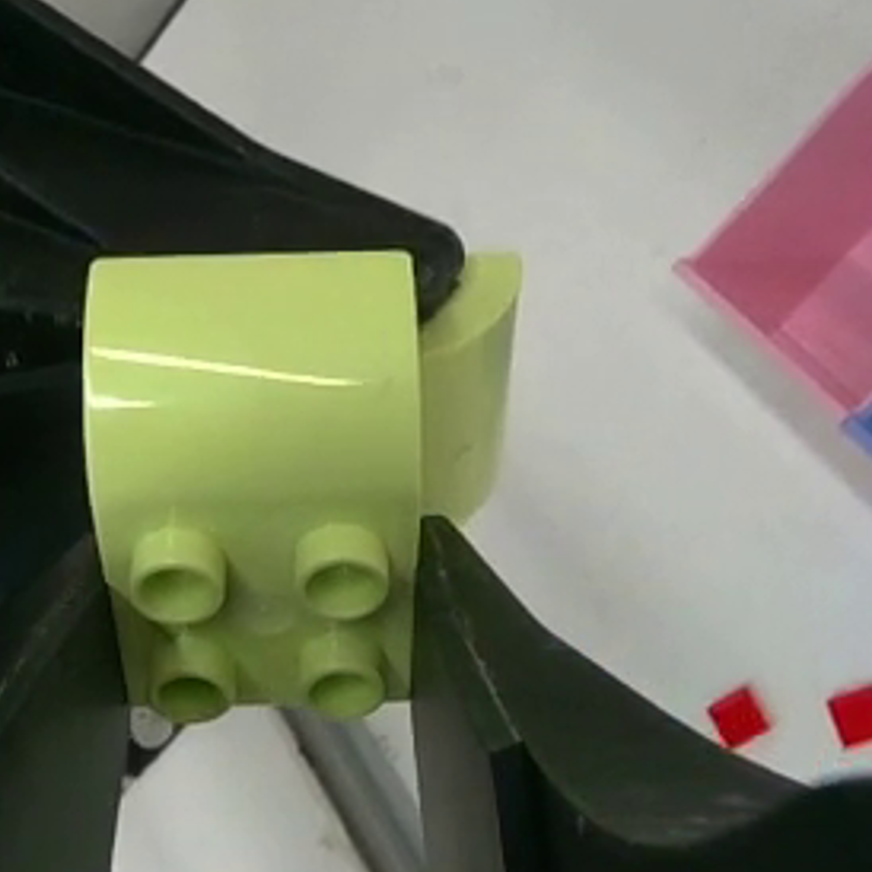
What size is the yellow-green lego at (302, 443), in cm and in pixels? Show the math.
True size ~ 4.8 cm
Edge pixels: (298, 251), (308, 706)
Apparent size = sqrt((308 - 298)**2 + (706 - 251)**2) = 455 px
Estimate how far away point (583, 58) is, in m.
0.523
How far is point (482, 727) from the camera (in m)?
0.085
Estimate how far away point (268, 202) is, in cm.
14.7
